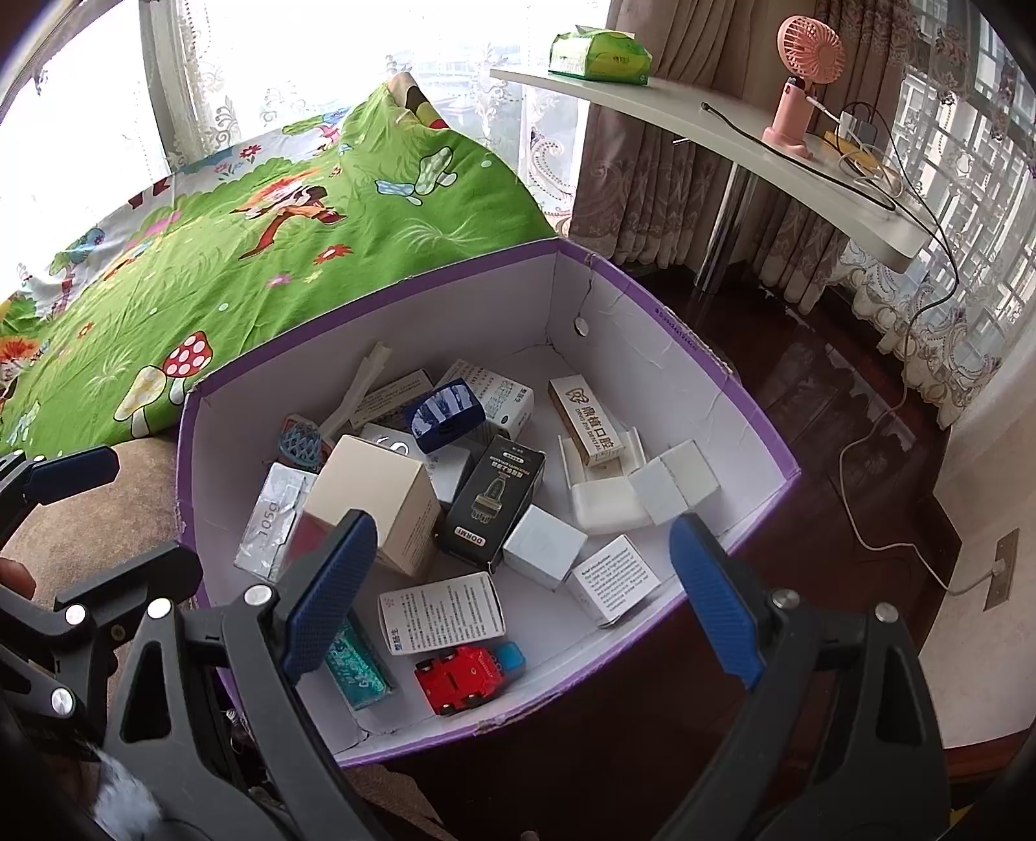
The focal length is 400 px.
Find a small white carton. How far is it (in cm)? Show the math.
Pixel: (541, 550)
Endpoints: (512, 530), (572, 565)
Size in pixels = sqrt((572 - 512)^2 + (565 - 530)^2) = 69 px
Actual size ≈ 4.1 cm
Depth = focal length * actual size / size in pixels = 400 * 4.1 / 69 = 23.8 cm
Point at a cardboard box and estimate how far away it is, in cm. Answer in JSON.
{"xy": [440, 614], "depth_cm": 19.8}
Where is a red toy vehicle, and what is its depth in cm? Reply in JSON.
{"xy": [465, 675], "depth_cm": 17.9}
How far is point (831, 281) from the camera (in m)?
1.10
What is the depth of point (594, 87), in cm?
38.9
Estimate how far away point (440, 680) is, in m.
0.19
